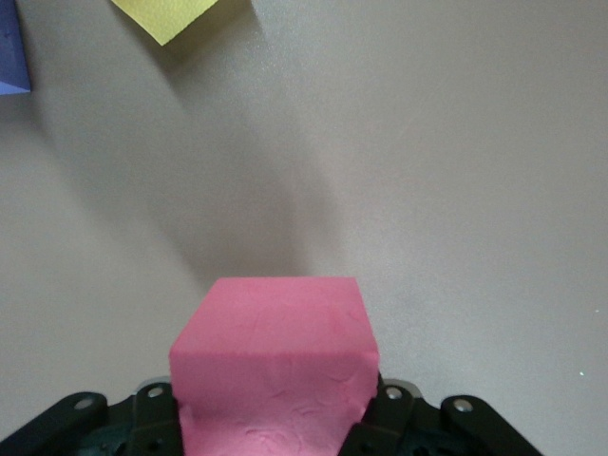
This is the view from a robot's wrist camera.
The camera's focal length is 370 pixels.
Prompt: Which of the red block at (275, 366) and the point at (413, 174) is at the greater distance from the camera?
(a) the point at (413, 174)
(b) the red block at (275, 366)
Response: (a) the point at (413, 174)

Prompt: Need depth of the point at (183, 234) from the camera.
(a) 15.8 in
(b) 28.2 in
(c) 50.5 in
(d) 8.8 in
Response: (d) 8.8 in

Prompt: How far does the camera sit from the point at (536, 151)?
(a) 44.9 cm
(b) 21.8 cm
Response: (b) 21.8 cm

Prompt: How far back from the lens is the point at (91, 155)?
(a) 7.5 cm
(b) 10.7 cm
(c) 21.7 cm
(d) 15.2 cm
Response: (c) 21.7 cm

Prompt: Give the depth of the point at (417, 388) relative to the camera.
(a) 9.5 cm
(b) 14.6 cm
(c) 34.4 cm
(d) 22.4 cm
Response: (d) 22.4 cm

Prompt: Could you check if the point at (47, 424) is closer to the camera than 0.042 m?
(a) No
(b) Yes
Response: (a) No

